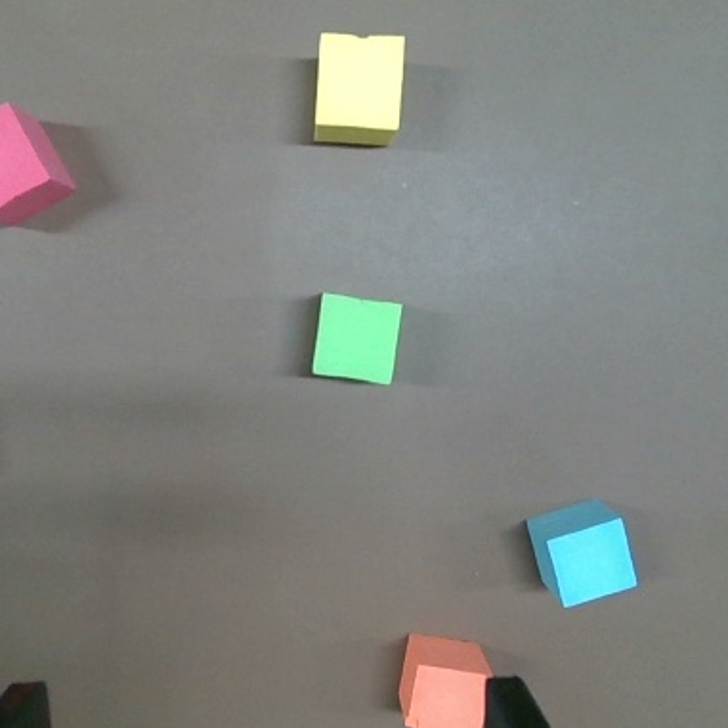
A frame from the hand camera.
Question: The arm nudges the pink block seen at [0, 157] directly toward the green block seen at [358, 329]. In which image direction does the pink block seen at [0, 157] move, left or right?
1. right 2. left
Answer: 1. right

Question: Starting at the pink block seen at [0, 157] and applying the offset to the green block seen at [358, 329] twice, on which side of the green block seen at [358, 329] do you land, right or left?
1. right 2. left
Answer: 1. right

Question: Sorting the green block seen at [358, 329] and the pink block seen at [0, 157] by pixel row counted from the top, largest first, which ends up first in the list: the pink block seen at [0, 157] or the green block seen at [358, 329]?
1. the pink block 2. the green block
Answer: 2. the green block

Question: Scanning the photo from top to bottom, which of the pink block seen at [0, 157] or the pinkish-red block seen at [448, 673] would you reach last?
1. the pinkish-red block 2. the pink block
Answer: 1. the pinkish-red block

